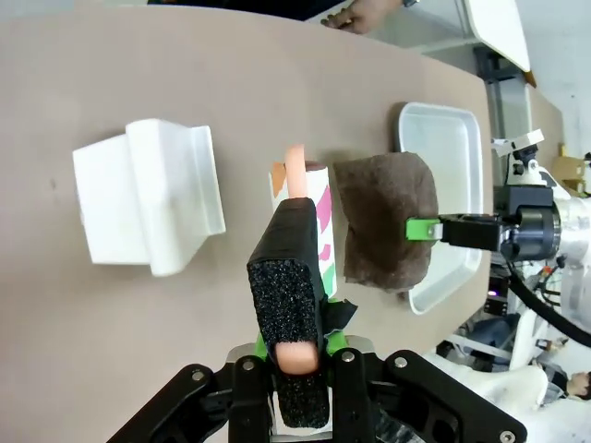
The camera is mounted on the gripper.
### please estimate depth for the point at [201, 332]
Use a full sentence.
The depth at the point at [201, 332] is 347 millimeters.

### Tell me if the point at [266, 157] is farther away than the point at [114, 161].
Yes

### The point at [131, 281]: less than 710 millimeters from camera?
Yes

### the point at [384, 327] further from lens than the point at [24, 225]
Yes

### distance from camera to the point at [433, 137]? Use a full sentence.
Seen from the camera, the point at [433, 137] lies at a depth of 575 millimeters.

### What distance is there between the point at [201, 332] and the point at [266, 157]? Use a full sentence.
The actual distance between the point at [201, 332] and the point at [266, 157] is close to 209 millimeters.

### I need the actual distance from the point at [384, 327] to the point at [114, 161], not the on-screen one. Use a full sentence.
The 3D distance between the point at [384, 327] and the point at [114, 161] comes to 482 millimeters.

